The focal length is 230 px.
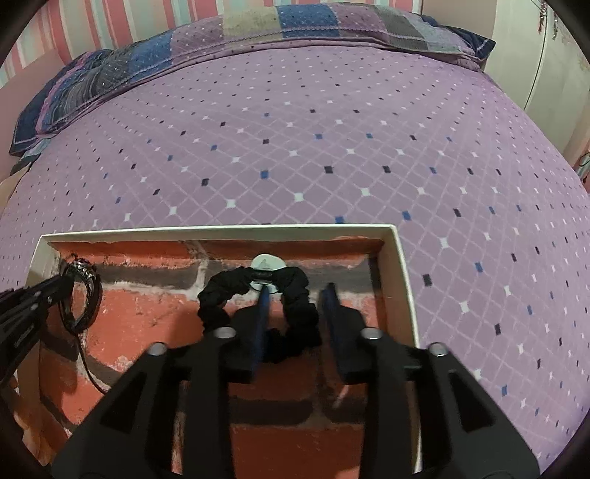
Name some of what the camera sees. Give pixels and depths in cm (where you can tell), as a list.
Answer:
- white disc (268, 263): 13.5 cm
- white wardrobe (545, 74)

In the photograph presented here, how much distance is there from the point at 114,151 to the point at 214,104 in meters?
0.167

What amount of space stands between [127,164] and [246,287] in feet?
0.757

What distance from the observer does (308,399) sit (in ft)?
0.329

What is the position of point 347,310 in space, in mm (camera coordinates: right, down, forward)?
(23, 33, 95)

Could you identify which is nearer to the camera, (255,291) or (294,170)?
(255,291)

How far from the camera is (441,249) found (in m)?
0.142

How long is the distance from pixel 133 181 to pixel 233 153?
0.384ft

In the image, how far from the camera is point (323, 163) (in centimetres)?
18.9

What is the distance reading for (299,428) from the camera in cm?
9.1

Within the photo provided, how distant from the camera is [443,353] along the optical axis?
0.059m

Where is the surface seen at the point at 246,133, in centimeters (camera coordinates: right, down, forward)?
(-5.0, -10.7, 22.1)

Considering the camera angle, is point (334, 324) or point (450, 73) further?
point (450, 73)

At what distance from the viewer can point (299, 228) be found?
0.120m

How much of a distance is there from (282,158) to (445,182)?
154mm

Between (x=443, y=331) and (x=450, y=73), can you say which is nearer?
(x=443, y=331)

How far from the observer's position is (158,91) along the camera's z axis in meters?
0.374

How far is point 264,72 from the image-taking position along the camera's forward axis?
0.347 meters
